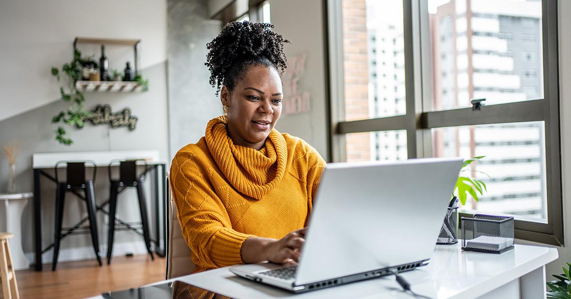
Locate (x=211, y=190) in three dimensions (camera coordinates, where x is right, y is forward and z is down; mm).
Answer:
(-208, 1404, 115)

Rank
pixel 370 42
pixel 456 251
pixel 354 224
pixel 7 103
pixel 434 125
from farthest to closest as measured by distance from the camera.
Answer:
pixel 7 103, pixel 370 42, pixel 434 125, pixel 456 251, pixel 354 224

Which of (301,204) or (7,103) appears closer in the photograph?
(301,204)

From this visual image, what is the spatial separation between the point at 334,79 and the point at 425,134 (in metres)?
0.96

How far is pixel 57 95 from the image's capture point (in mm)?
5188

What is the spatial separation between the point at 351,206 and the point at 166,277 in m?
0.88

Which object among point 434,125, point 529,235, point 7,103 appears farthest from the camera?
point 7,103

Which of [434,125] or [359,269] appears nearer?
[359,269]

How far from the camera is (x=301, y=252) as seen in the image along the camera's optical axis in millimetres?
968

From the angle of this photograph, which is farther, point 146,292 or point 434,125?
point 434,125

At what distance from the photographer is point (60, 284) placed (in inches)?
161

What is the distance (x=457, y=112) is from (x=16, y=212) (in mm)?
4131

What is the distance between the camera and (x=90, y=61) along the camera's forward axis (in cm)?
516

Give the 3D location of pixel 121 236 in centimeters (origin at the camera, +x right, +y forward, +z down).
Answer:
(-178, 536, 94)

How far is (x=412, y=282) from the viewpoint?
1029mm

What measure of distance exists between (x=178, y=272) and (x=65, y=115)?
420 centimetres

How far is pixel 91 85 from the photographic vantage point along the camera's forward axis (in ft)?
16.6

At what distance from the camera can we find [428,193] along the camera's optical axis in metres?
1.02

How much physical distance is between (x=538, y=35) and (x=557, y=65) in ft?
1.02

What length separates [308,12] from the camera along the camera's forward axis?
3.77 meters

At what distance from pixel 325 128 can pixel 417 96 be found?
36.7 inches

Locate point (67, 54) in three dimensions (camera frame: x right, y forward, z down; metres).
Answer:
(-2.30, 5.22, -0.99)

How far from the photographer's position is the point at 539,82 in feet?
7.35
